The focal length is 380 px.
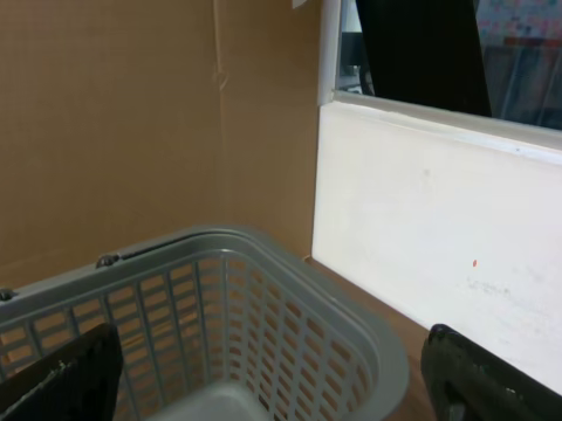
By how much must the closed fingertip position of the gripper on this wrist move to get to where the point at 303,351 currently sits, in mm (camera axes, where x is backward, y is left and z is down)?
(-298, -27, 112)

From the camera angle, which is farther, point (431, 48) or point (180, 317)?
point (431, 48)

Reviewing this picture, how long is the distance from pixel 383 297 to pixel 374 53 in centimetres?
45.9

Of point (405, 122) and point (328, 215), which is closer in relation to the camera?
point (405, 122)

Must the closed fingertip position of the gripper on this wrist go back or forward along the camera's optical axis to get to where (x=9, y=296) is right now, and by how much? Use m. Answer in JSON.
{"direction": "forward", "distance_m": 0.250}

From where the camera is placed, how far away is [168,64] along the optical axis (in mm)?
521

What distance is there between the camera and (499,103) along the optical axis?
545 mm

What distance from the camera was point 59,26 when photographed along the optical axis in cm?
42.3

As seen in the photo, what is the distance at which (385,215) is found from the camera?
27.64 inches

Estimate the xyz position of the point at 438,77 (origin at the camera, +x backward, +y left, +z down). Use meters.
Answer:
(-0.597, -0.245, -0.207)

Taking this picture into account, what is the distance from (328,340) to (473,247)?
1.152 feet

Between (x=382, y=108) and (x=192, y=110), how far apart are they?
33.0 centimetres

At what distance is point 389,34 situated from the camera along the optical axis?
637mm

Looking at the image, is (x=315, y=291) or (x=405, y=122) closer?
(x=315, y=291)

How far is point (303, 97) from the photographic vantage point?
2.318 feet

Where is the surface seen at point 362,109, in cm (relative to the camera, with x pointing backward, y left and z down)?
(-68.6, -14.5, -18.1)

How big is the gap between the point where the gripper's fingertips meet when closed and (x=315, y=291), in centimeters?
27.5

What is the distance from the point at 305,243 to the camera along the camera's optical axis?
0.865 meters

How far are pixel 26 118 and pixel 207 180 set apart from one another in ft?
0.891

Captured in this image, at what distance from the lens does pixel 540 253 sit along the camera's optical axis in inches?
20.65

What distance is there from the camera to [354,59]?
0.700m

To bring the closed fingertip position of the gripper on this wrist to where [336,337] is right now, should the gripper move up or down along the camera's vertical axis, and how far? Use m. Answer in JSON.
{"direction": "down", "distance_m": 0.081}

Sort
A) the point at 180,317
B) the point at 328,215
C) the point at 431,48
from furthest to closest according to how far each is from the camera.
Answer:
the point at 328,215
the point at 431,48
the point at 180,317

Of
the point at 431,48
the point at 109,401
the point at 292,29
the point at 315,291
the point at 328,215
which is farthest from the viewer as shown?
the point at 328,215

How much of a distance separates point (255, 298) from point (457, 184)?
35.8 centimetres

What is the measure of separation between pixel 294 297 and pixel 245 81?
14.98 inches

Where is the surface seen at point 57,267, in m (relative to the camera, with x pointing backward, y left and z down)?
(-0.518, 0.311, 0.079)
